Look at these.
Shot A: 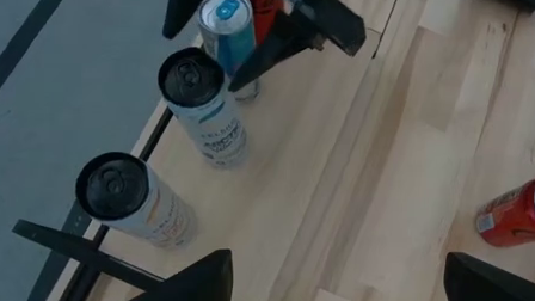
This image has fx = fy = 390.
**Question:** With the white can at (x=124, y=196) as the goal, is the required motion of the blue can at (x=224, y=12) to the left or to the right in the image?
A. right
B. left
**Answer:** B.

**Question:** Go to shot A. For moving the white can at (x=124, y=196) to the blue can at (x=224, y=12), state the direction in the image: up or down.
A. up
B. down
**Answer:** A.

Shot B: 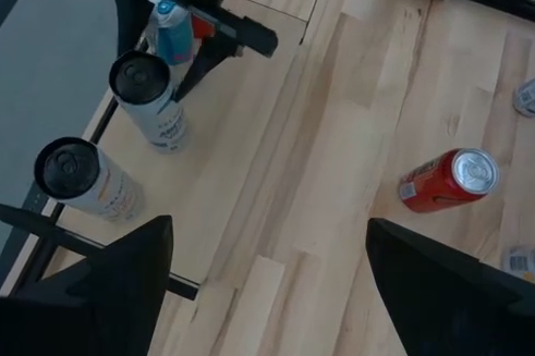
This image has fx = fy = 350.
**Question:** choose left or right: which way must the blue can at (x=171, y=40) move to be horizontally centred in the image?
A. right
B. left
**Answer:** A.

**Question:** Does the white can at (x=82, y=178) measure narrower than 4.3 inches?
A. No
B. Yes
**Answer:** B.

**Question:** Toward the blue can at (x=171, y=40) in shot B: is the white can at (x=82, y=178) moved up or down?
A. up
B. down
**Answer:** A.

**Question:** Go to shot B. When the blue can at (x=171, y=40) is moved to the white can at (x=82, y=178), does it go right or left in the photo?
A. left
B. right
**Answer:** A.

